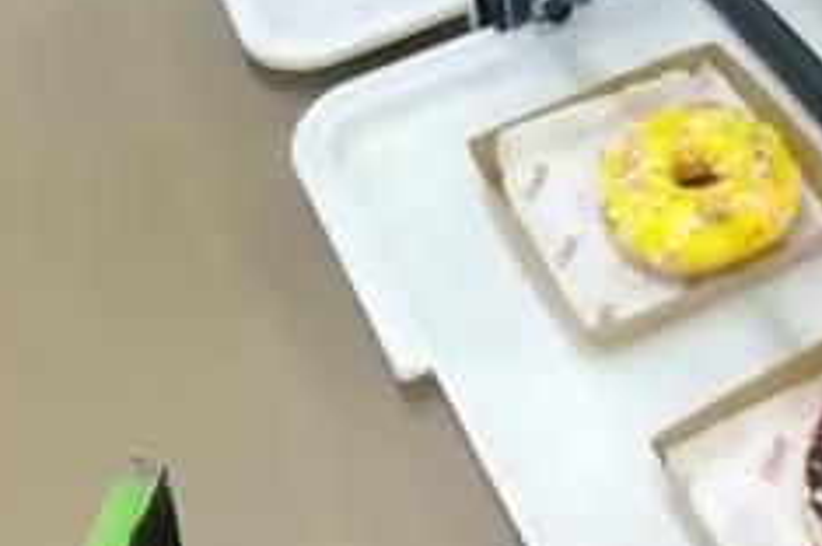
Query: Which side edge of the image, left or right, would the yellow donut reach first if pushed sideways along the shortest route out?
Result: right
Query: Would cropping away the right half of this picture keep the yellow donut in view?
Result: no
